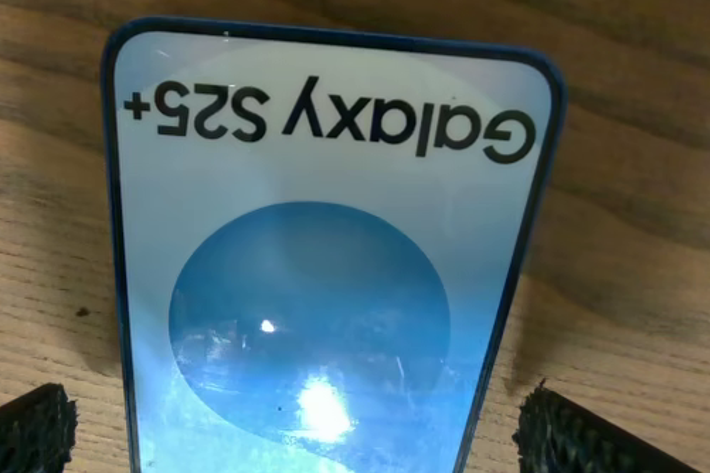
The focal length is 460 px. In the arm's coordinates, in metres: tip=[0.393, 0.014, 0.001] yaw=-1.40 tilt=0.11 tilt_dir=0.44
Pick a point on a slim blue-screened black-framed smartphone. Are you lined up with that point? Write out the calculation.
Slim blue-screened black-framed smartphone: at (325, 279)
Going straight down, the gripper lands at: (295, 405)
Offset right in the image ≈ 0.005 m
Offset up in the image ≈ 0.030 m
Image right, in the arm's axes = (cos(yaw), sin(yaw)) = (cos(-1.40), sin(-1.40)) = (0.170, -0.985)
Image up, in the arm's axes = (-sin(yaw), cos(yaw)) = (0.985, 0.170)
Move = offset right × image right + offset up × image up = 0.005 × (0.170, -0.985) + 0.030 × (0.985, 0.170) = (0.030, 0.000) m
Target = tip + move = (0.393, 0.014) + (0.030, 0.000) = (0.423, 0.014) m
Length of the move = √(0.030² + 0.000²) = 0.030 m
Lined up (within 0.02 m)? 0.030 ≥ 0.02, so no
